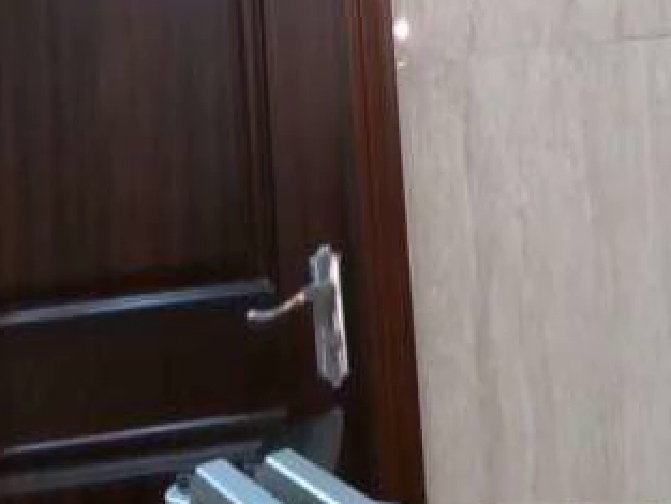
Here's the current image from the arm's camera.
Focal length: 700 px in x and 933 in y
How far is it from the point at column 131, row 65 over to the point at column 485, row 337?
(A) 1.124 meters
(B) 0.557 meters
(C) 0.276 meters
(B) 0.557 meters

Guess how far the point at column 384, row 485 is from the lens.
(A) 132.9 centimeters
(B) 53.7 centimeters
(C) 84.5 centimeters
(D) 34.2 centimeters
(C) 84.5 centimeters

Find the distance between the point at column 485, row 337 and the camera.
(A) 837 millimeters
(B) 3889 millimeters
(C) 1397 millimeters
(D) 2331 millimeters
(A) 837 millimeters

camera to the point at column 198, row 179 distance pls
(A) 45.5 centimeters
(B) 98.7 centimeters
(B) 98.7 centimeters

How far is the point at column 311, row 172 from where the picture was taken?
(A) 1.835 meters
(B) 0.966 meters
(B) 0.966 meters

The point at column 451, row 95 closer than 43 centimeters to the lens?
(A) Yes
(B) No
(B) No

